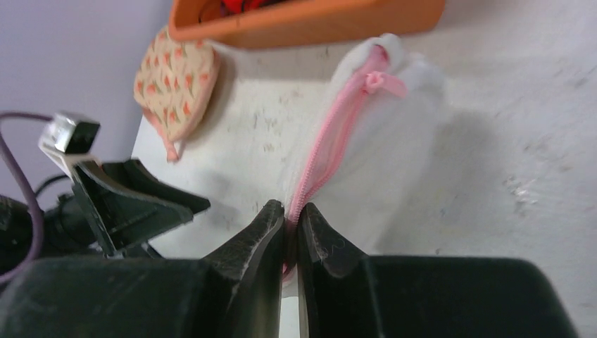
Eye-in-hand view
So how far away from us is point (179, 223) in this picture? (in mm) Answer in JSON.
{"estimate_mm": 314}
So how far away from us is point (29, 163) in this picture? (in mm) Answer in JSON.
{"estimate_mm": 619}
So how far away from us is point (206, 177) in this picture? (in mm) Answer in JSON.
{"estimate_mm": 483}
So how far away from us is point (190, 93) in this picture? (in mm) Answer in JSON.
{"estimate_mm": 463}
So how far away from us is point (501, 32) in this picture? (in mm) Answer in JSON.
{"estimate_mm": 242}
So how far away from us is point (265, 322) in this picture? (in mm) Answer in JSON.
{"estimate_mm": 85}
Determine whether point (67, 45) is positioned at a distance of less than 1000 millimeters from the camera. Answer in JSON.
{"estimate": true}
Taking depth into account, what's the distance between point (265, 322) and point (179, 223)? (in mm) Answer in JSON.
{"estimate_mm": 255}
